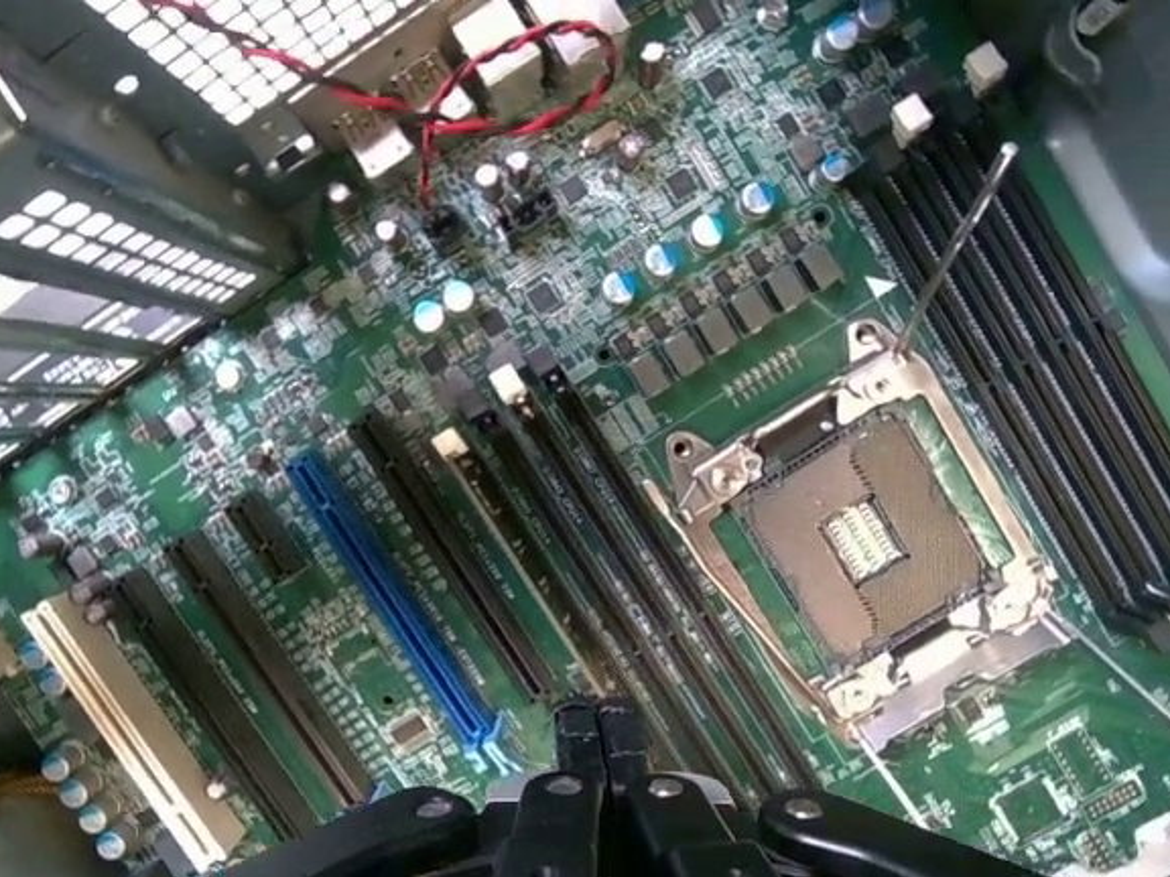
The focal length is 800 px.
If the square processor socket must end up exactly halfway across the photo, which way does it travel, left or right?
left
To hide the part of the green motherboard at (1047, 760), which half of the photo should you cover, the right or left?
right
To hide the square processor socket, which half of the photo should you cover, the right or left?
right
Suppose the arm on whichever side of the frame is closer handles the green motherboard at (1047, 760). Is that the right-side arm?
yes
